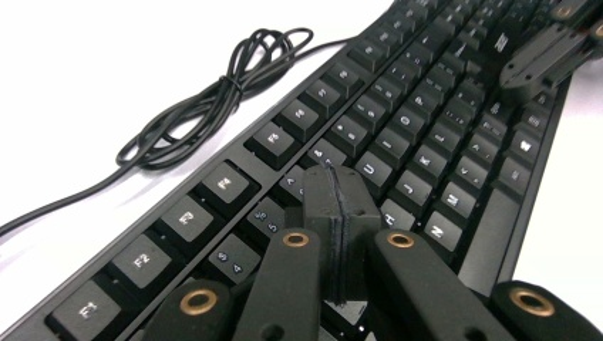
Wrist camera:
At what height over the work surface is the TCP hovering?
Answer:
3.2 centimetres
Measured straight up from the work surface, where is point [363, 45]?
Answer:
2.1 centimetres
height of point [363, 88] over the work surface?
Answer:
1.8 centimetres
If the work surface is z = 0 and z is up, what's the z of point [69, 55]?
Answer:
0.0 centimetres
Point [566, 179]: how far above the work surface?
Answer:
0.0 centimetres
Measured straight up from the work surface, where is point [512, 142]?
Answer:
1.8 centimetres
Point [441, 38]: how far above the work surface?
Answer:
2.1 centimetres
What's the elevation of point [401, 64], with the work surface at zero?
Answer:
2.1 centimetres
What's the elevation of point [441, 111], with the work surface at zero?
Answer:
1.8 centimetres
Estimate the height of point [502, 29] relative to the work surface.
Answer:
1.5 centimetres
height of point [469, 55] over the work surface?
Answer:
1.9 centimetres
